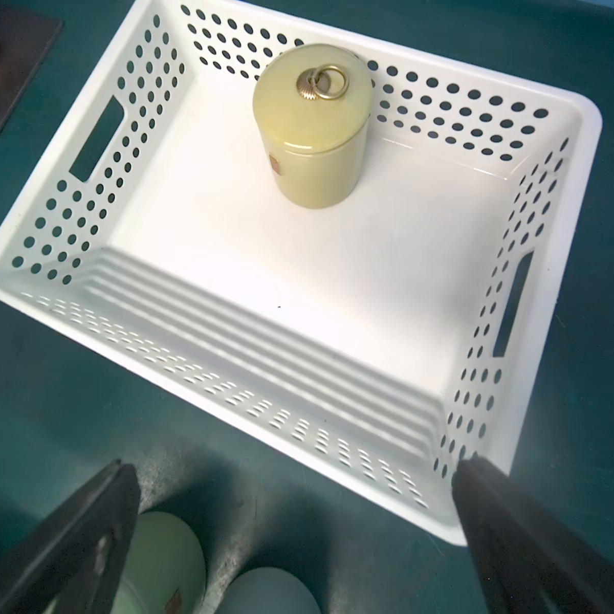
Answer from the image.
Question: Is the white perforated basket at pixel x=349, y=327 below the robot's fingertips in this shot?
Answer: no

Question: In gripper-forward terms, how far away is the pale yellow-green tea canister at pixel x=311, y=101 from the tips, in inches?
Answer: 7.4

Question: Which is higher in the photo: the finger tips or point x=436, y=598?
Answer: the finger tips

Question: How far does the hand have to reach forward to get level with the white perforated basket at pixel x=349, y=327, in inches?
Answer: 7.0

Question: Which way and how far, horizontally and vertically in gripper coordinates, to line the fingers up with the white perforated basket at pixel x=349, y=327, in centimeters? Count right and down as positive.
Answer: 4.7, 5.9

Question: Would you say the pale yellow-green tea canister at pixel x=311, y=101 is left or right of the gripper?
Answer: right

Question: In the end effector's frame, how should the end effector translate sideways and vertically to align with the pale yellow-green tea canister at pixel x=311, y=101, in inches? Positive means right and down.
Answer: 0.5, -3.6

